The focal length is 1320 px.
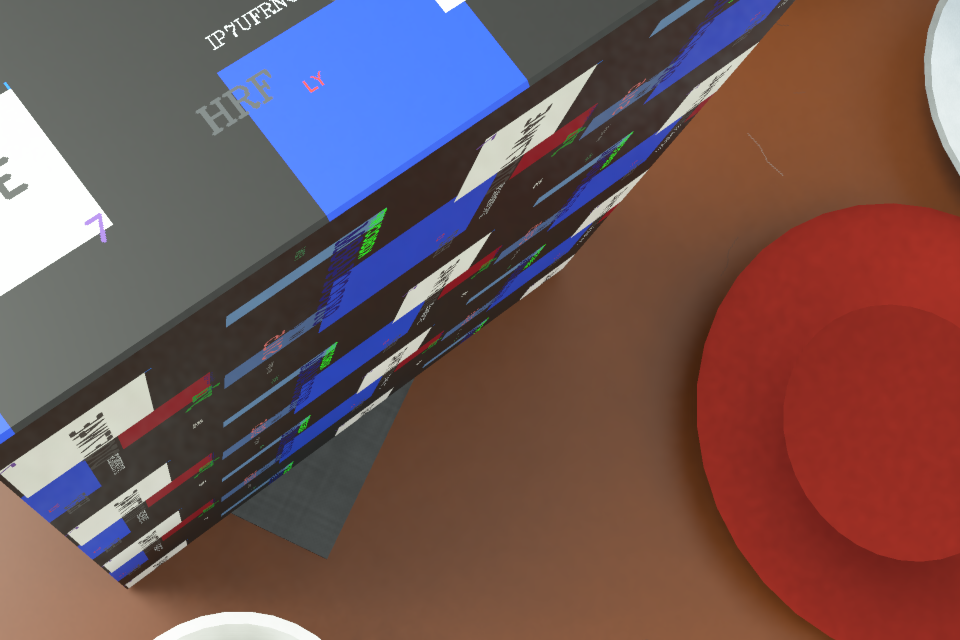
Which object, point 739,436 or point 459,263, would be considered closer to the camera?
point 459,263

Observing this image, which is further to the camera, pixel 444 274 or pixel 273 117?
pixel 444 274

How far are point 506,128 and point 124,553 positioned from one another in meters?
0.194

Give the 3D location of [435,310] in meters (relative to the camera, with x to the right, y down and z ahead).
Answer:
(-0.012, -0.002, 0.342)

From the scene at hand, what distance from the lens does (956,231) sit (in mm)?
514

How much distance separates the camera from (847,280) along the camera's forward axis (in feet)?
1.658

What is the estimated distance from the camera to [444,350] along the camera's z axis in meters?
0.457

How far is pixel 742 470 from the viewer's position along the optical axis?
0.475 metres

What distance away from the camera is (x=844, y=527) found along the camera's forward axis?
48.5 centimetres

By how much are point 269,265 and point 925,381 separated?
15.22 inches

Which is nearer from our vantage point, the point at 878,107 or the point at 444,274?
the point at 444,274

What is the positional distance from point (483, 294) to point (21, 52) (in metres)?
0.221

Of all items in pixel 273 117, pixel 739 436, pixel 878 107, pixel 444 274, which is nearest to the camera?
pixel 273 117

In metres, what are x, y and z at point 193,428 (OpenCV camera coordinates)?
(-0.054, 0.021, 0.249)

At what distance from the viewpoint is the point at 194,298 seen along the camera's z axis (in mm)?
172

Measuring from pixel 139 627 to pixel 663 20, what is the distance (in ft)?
0.991

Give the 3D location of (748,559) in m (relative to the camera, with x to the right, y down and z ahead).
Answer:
(0.095, 0.084, 0.464)

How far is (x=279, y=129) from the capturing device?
7.07 inches

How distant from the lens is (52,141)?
17.3 centimetres

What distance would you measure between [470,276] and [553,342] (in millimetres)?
160

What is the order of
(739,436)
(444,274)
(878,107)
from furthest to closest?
(878,107), (739,436), (444,274)

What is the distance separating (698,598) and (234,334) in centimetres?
31.1

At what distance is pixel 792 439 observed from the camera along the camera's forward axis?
0.490 m
